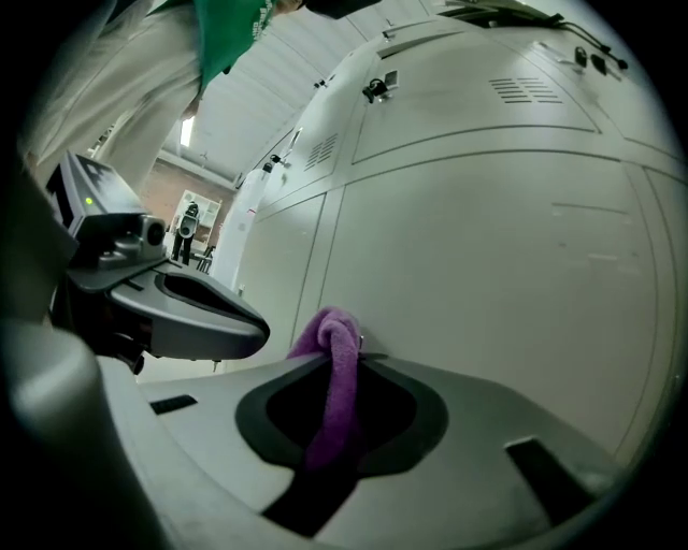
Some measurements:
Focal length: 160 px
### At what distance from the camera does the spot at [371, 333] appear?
11.2cm

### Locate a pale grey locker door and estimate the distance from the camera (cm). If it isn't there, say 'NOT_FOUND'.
[484, 268], 7.6cm

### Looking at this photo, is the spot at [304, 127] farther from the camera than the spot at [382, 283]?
yes

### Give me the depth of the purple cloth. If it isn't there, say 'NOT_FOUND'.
9.3cm

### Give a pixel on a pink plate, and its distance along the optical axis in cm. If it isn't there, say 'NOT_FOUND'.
NOT_FOUND

